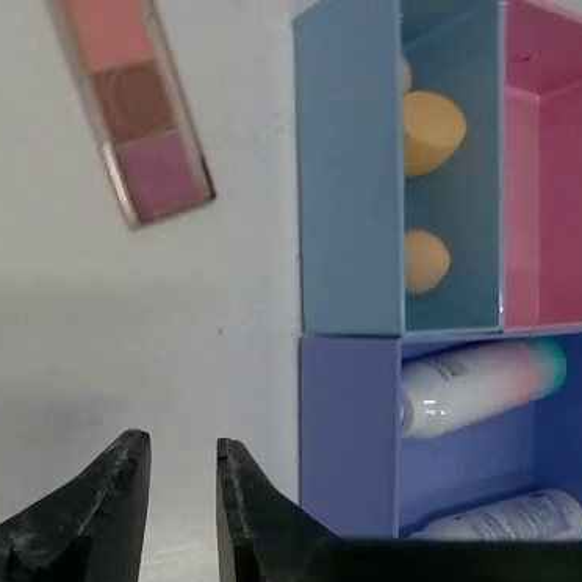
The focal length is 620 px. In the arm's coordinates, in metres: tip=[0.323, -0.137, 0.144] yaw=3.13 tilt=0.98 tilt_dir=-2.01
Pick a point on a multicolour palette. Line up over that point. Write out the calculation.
Multicolour palette: pixel (114, 39)
Spot straight below the gripper: (27, 413)
Error right in the picture ≈ 0.033 m
Error up in the picture ≈ 0.161 m
Picture right, in the arm's axes = (cos(yaw), sin(yaw)) = (cos(3.13), sin(3.13)) = (-1.000, 0.012)
Picture up, in the arm's axes = (-sin(yaw), cos(yaw)) = (-0.012, -1.000)
Move = error right × picture right + error up × picture up = 0.033 × (-1.000, 0.012) + 0.161 × (-0.012, -1.000) = (-0.035, -0.161) m
Target = tip + move = (0.323, -0.137) + (-0.035, -0.161) = (0.288, -0.298) m
Length of the move = √((-0.035)² + (-0.161)²) = 0.165 m
Lined up before the move (within 0.02 m)? 0.165 ≥ 0.02, so no
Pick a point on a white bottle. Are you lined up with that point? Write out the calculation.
White bottle: pixel (456, 390)
Spot straight below the gripper: (27, 413)
Error right in the picture ≈ 0.222 m
Error up in the picture ≈ 0.009 m
Picture right, in the arm's axes = (cos(yaw), sin(yaw)) = (cos(3.13), sin(3.13)) = (-1.000, 0.012)
Picture up, in the arm's axes = (-sin(yaw), cos(yaw)) = (-0.012, -1.000)
Move = error right × picture right + error up × picture up = 0.222 × (-1.000, 0.012) + 0.009 × (-0.012, -1.000) = (-0.222, -0.006) m
Target = tip + move = (0.323, -0.137) + (-0.222, -0.006) = (0.101, -0.143) m
Length of the move = √((-0.222)² + (-0.006)²) = 0.222 m
Lined up (within 0.02 m)? 0.222 ≥ 0.02, so no
